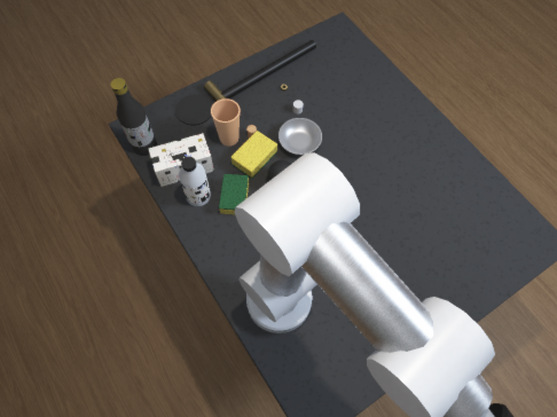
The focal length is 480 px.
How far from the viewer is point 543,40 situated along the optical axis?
91.60 inches

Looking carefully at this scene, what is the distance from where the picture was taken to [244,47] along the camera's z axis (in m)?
2.279

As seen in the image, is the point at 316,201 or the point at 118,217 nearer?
the point at 316,201

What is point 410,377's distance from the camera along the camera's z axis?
53.4 cm

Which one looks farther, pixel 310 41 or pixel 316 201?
pixel 310 41

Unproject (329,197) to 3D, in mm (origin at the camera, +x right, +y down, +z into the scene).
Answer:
(58, -12, 550)

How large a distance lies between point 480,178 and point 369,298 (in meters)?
0.751

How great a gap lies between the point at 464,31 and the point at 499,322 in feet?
4.690

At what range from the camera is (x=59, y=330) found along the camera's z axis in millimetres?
1705

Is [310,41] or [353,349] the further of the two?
[310,41]

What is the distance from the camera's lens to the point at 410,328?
0.553m

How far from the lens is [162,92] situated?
7.080 feet

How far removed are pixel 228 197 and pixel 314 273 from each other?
0.565 meters

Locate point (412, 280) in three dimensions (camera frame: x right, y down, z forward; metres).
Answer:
(0.292, 0.157, 1.056)

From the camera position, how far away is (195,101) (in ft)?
4.107

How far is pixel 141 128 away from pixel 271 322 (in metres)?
0.517

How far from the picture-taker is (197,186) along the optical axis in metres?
1.043
